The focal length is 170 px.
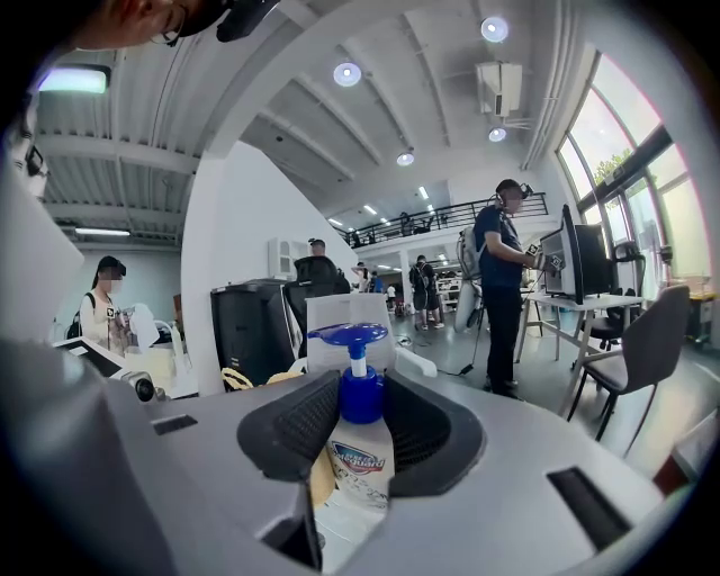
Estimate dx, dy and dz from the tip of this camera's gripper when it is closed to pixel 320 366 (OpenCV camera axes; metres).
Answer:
(-0.199, 0.342, 0.705)

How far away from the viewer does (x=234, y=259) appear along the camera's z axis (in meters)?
2.027

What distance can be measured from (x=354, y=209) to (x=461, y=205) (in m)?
4.239

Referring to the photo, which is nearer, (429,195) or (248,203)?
(248,203)

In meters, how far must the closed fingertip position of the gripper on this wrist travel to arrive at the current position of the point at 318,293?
0.945

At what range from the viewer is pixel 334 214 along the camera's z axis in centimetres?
698.2

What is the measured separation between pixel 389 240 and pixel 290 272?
4.127m

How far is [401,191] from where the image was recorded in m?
5.871

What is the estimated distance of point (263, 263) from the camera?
2469 millimetres

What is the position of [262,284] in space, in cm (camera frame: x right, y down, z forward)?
(-75.6, -3.5, 121.1)

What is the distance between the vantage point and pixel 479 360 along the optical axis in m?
1.662

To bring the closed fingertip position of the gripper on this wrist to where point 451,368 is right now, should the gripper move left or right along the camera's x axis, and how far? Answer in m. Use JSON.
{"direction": "right", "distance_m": 1.007}

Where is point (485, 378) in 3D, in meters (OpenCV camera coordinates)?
(1.165, 0.840, 1.268)

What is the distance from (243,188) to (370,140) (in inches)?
185.05

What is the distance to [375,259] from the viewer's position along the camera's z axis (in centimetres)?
642.6

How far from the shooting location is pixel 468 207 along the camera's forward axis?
4659mm

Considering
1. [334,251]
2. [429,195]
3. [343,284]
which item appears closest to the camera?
[343,284]

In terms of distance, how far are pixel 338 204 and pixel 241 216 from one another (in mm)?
5361

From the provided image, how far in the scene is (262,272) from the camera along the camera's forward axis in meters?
2.455

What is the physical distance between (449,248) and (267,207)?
5.474 metres

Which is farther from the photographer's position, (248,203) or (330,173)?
(330,173)

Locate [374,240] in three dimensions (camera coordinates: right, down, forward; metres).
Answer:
(0.526, -1.874, 6.416)

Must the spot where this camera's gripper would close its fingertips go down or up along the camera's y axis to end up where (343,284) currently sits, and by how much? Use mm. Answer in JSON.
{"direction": "up", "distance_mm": 80}

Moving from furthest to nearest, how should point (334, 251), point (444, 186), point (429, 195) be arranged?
1. point (429, 195)
2. point (444, 186)
3. point (334, 251)

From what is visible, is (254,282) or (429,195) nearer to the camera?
(254,282)

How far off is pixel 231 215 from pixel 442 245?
5.687 m

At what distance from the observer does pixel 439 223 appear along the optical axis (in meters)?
5.243
